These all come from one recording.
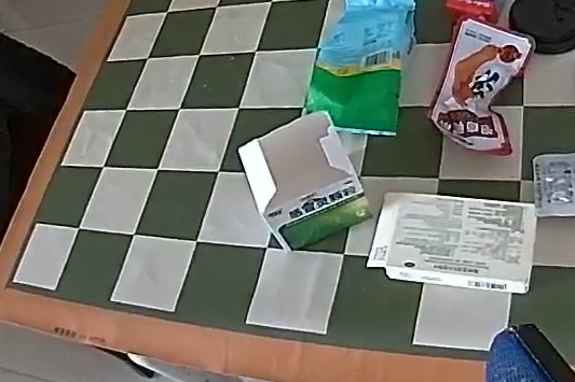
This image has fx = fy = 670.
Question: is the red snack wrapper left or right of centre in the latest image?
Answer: right

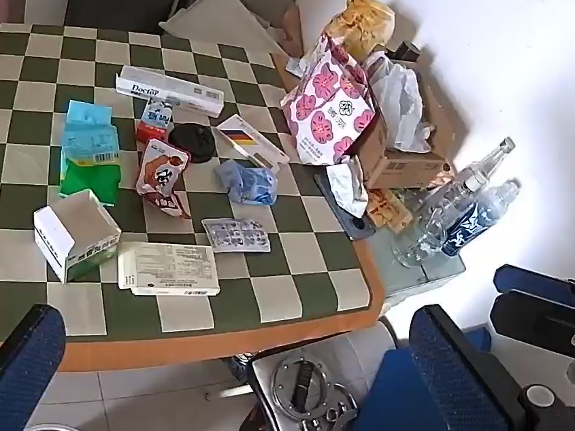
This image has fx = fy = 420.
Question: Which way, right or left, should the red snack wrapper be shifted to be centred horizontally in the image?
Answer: right

